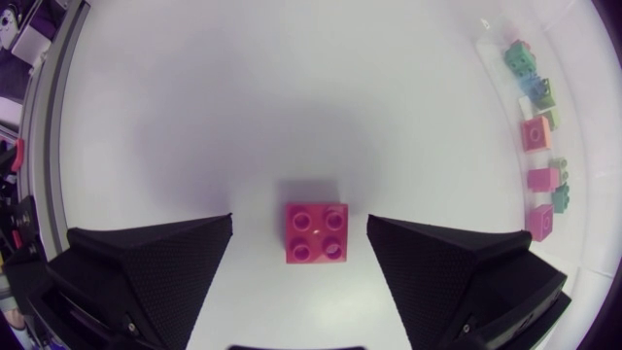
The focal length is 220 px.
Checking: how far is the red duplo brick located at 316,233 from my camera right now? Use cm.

10.5

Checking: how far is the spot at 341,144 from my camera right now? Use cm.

13.1

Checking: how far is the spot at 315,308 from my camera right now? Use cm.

12.1

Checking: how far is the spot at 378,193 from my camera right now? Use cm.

12.9

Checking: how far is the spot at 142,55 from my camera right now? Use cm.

13.1

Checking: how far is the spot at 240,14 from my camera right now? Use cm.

13.7

